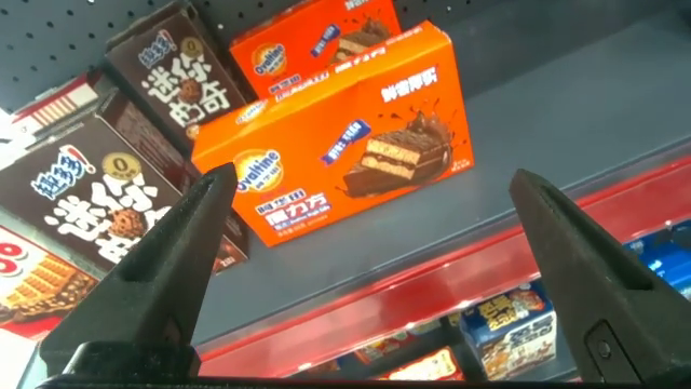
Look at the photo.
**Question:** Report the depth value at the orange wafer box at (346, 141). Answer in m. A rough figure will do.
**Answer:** Estimated at 0.23m.

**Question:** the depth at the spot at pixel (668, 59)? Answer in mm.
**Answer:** Somewhere near 263mm.

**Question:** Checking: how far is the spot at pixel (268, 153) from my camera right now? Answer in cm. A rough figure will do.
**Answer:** The spot at pixel (268, 153) sits about 23cm away.

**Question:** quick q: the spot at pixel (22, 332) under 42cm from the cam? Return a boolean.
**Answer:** True

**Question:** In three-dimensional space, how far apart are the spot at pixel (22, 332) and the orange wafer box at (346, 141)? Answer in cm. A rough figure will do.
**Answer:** 31cm or so.

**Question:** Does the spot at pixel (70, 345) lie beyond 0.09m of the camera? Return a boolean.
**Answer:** False

